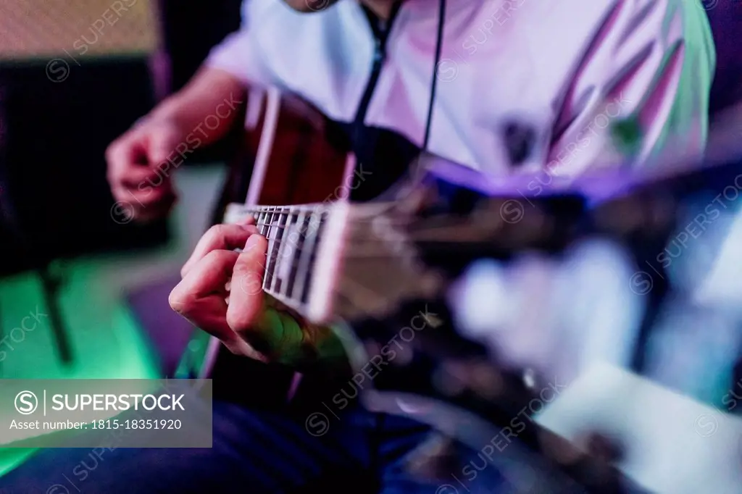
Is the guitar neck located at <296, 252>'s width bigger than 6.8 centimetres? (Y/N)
N.
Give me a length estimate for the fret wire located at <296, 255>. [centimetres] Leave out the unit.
4.1
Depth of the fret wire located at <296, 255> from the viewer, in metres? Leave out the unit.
0.414
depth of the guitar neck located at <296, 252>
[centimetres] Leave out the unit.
41.4
